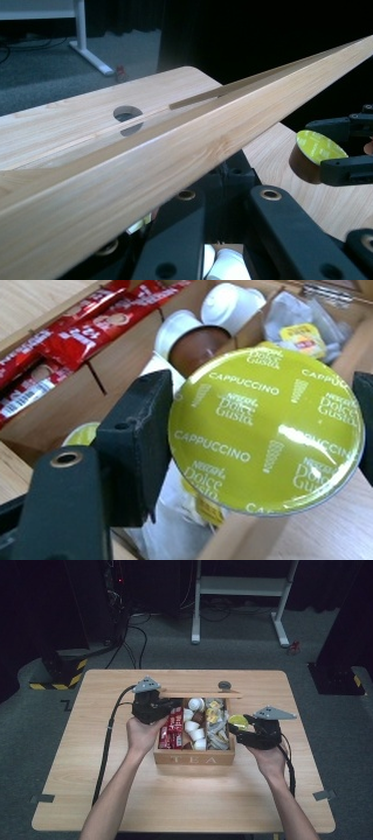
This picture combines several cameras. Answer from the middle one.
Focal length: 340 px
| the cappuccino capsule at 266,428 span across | 48 mm |
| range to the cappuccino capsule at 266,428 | 84 mm |
